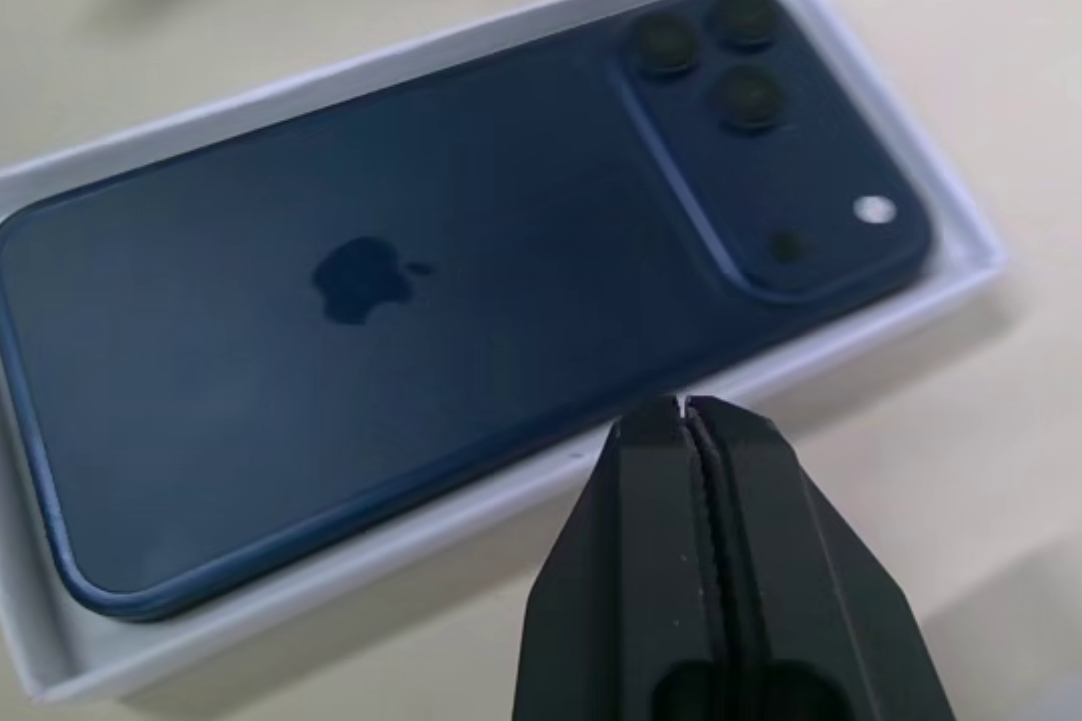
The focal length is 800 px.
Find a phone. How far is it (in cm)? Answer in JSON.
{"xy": [276, 334], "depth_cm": 13.1}
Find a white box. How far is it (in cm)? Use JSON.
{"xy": [75, 655], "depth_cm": 12.0}
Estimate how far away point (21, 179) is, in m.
0.15
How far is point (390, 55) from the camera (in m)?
0.17
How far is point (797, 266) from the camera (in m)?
0.14
